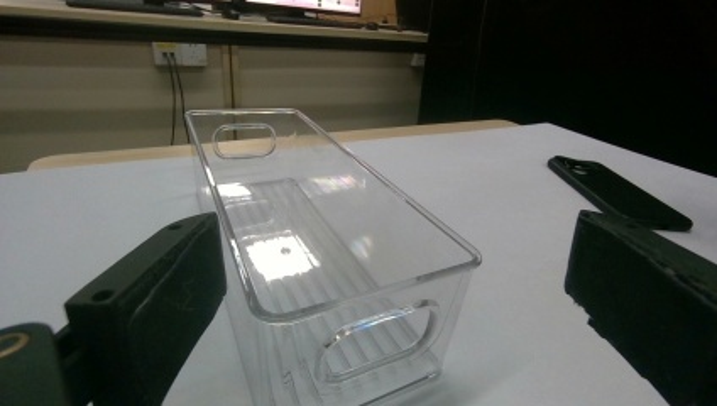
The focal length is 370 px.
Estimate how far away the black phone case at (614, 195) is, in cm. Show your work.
Physical size ≈ 16.2 cm
Endpoints: (553, 157), (669, 229)
Size in the image = √((669 - 553)² + (229 - 157)²) = 137 px
Depth = focal length × physical size / size in the image = 370 × 16.2 / 137 = 43.8 cm
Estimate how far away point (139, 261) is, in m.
0.07
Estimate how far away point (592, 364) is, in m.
0.21
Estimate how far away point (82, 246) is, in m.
0.26
